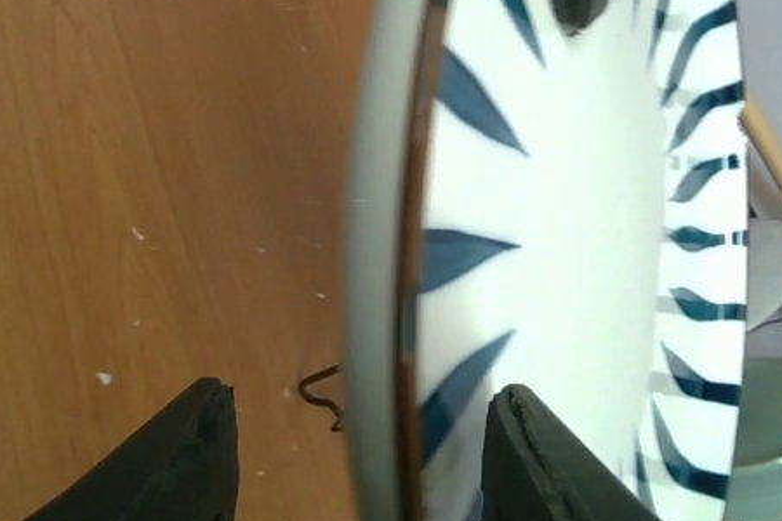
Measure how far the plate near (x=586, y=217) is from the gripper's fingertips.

6.5 cm

